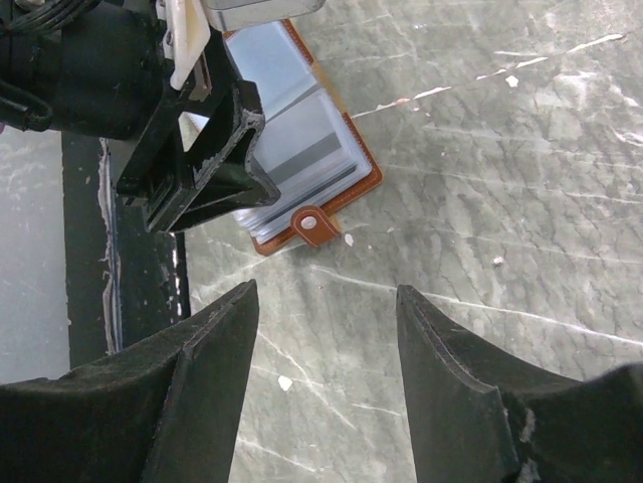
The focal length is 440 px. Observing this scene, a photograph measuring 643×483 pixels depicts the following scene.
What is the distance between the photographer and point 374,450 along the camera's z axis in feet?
0.885

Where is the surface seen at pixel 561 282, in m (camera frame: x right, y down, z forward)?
(0.136, 0.023, 0.240)

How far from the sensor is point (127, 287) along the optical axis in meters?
0.362

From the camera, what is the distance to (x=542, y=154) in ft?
0.826

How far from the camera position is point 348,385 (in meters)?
0.281

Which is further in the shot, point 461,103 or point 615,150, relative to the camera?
point 461,103

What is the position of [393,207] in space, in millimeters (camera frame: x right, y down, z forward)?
(47, -22, 284)

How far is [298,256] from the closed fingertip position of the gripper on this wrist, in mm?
158

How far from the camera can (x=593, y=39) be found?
248mm

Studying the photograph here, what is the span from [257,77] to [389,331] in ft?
0.643

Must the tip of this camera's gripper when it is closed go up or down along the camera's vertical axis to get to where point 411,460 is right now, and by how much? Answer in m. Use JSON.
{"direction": "down", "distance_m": 0.114}

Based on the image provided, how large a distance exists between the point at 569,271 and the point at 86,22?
0.855 ft

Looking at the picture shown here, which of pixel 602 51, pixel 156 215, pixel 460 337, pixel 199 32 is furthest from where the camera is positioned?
pixel 602 51

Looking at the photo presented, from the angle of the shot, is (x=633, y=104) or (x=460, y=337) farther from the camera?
(x=633, y=104)

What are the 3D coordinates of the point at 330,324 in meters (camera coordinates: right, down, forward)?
(0.006, 0.055, 0.291)

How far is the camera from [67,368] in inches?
14.69

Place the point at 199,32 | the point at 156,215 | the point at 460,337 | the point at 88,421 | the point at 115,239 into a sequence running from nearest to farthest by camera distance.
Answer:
the point at 88,421 → the point at 460,337 → the point at 199,32 → the point at 156,215 → the point at 115,239

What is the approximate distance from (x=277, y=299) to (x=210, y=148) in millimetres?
145

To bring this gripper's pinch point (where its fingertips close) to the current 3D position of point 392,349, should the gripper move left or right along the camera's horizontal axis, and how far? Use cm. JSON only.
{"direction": "right", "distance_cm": 4.4}

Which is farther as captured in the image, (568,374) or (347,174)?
(347,174)

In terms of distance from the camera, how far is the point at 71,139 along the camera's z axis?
40.4 centimetres

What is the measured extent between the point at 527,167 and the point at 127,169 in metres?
0.220

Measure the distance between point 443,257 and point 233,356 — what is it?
182 mm

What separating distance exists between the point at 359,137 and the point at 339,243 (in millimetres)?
73

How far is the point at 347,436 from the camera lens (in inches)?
10.93

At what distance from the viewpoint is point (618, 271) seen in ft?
0.753

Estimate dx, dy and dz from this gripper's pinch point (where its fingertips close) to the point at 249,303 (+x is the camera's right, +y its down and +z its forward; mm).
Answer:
(-23, 1, -14)
